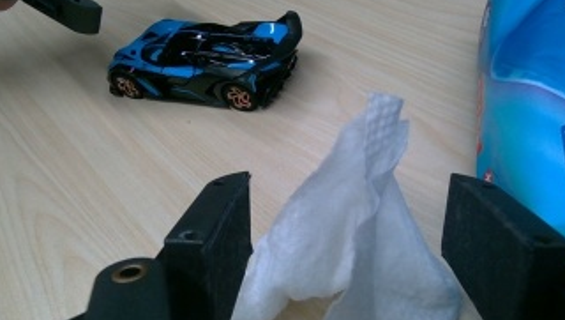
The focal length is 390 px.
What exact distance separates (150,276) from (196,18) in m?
0.33

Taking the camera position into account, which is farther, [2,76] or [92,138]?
[2,76]

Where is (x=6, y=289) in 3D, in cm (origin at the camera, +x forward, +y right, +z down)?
(19.8, -13.7, 6.4)

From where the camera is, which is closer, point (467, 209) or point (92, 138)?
point (467, 209)

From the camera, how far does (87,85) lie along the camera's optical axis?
312mm

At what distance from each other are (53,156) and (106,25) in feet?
0.56

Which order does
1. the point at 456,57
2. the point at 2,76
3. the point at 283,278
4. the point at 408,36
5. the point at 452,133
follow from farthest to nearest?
the point at 2,76 → the point at 408,36 → the point at 456,57 → the point at 452,133 → the point at 283,278

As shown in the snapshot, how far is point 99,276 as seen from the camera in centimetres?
6.6

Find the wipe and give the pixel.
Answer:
(361, 251)

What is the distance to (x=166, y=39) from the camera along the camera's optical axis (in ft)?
0.94

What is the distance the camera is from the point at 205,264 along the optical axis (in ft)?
0.23

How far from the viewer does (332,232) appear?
11.9cm

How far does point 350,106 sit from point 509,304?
180 millimetres

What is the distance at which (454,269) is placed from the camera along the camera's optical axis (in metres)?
0.09

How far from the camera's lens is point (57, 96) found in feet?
1.02

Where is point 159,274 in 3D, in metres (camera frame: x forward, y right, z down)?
(0.066, -0.021, 0.019)

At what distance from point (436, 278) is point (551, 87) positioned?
8.1 centimetres

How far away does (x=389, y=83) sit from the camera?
245mm
